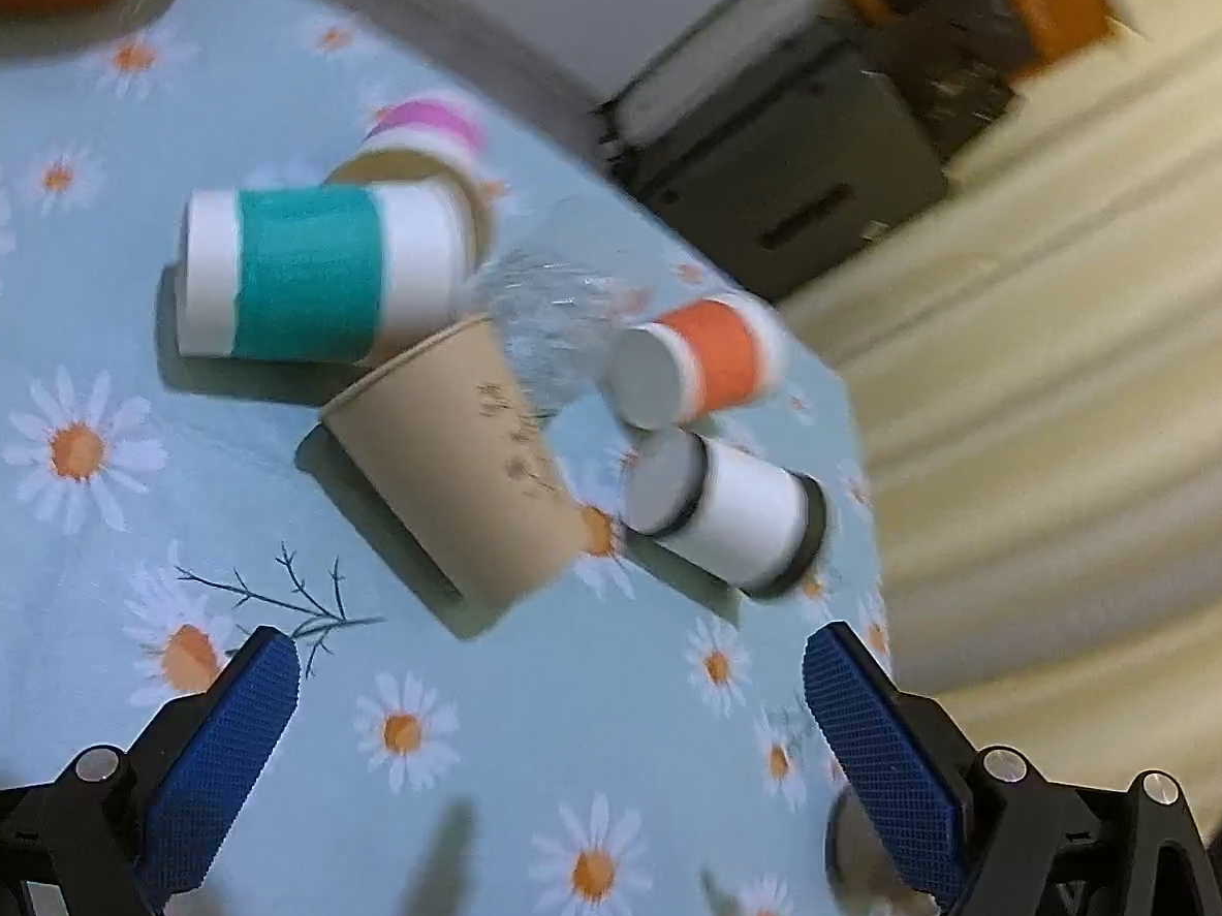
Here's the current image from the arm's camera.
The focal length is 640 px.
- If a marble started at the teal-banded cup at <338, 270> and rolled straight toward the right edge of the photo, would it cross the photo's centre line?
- Yes
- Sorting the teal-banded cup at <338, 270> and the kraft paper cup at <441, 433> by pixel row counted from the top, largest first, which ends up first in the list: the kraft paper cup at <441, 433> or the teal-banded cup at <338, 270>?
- The kraft paper cup
